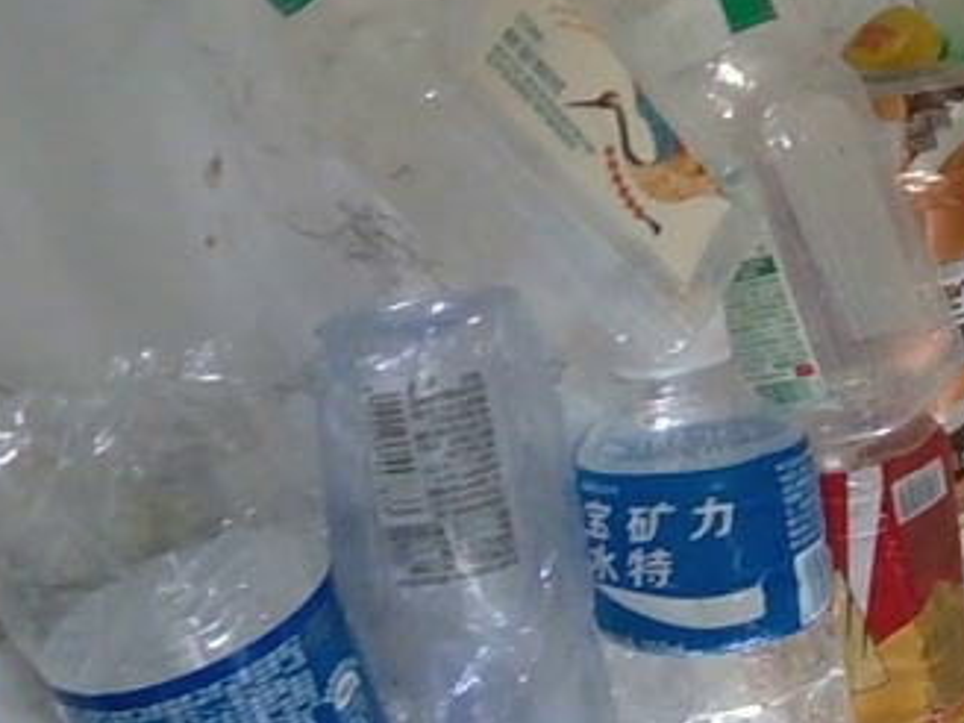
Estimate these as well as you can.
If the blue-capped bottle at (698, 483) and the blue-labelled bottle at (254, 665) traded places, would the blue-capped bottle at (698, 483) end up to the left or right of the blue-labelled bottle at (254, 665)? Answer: left
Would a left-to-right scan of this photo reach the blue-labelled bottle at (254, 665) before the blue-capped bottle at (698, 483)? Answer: yes
